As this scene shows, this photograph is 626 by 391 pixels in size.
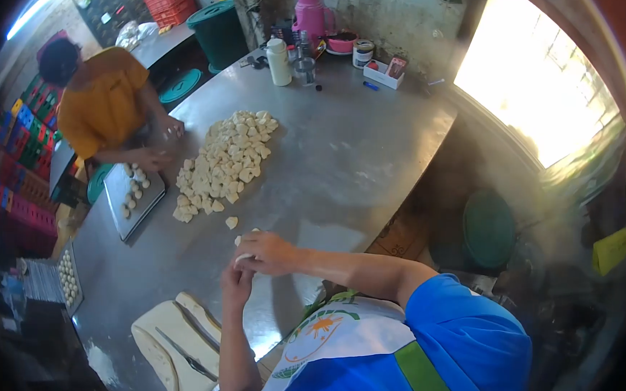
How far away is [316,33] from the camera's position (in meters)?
0.96

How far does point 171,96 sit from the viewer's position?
62.41 inches

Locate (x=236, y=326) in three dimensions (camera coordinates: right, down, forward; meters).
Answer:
(-0.160, 0.276, 0.387)

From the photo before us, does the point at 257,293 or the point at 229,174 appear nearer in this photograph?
the point at 257,293

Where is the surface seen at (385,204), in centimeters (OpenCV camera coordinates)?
(24.9, 3.0, 73.1)

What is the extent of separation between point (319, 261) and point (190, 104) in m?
1.07

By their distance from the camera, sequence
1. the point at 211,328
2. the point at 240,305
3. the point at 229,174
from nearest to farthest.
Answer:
1. the point at 240,305
2. the point at 211,328
3. the point at 229,174

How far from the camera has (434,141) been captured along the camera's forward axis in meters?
0.81

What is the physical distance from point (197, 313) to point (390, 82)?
1.25m

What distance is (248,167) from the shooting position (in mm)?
775

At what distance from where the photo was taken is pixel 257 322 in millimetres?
605

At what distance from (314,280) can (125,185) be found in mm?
955

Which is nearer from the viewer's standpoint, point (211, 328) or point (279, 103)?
point (211, 328)

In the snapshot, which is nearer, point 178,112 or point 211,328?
point 211,328

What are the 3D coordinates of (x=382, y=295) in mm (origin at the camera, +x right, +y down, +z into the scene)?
(134, 192, 379)

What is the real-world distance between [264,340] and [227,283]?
1.082ft

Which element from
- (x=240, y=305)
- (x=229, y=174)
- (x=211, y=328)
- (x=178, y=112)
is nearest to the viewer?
(x=240, y=305)

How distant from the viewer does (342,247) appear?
0.69m

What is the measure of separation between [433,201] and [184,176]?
1.34m

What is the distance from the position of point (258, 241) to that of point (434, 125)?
0.88 m

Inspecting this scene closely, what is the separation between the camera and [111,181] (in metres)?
0.81

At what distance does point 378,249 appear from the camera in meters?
1.54

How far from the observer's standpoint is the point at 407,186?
2.489 ft
